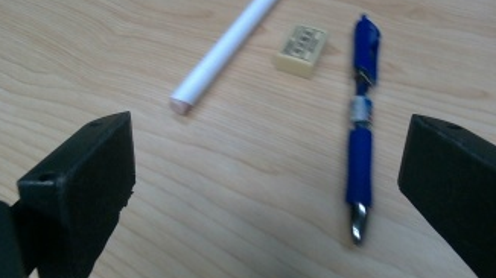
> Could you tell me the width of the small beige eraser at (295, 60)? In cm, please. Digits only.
2
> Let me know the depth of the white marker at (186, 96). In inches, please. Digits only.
7
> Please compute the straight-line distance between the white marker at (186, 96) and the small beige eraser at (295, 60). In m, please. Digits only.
0.07
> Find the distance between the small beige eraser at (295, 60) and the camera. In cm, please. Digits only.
19
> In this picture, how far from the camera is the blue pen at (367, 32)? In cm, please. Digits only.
20
